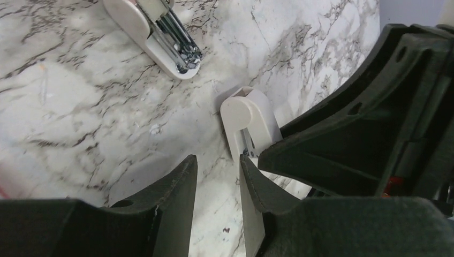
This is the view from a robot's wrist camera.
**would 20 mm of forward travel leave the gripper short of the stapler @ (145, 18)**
yes

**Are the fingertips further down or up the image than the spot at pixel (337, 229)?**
up

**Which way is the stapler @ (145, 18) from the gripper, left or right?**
left

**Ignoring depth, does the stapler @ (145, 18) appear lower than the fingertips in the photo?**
no

